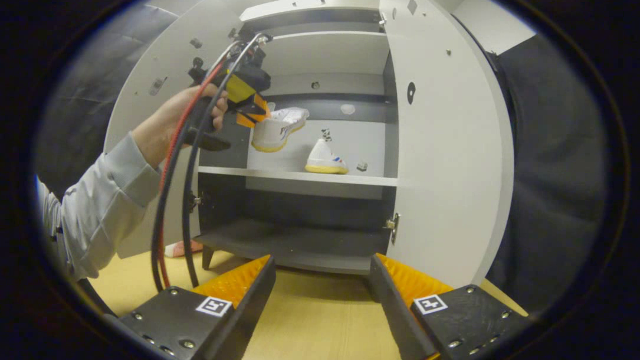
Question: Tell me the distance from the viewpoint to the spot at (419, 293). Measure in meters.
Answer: Approx. 0.078 m

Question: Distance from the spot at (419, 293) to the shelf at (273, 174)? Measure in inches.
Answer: Approx. 13.6 in

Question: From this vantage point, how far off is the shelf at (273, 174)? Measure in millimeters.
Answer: Approx. 377 mm

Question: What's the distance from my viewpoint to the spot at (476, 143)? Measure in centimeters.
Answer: Approx. 10.7 cm

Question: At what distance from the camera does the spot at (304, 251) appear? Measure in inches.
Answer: Approx. 15.8 in

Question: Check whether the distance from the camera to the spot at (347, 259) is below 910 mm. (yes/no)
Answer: Yes

